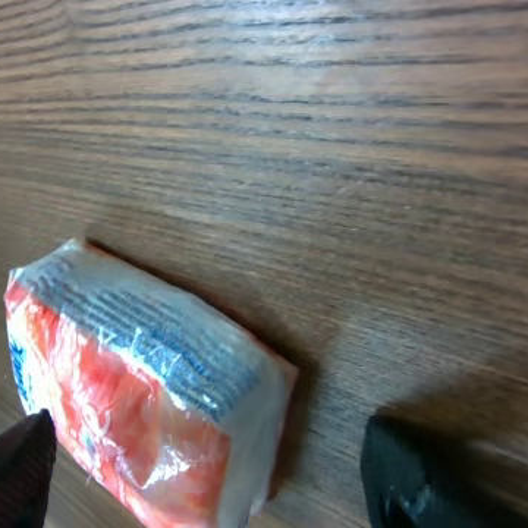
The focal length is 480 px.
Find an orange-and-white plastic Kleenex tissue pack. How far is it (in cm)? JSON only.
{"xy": [160, 386], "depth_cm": 9.3}
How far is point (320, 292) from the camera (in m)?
0.09
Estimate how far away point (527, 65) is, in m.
0.06
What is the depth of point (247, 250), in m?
0.10
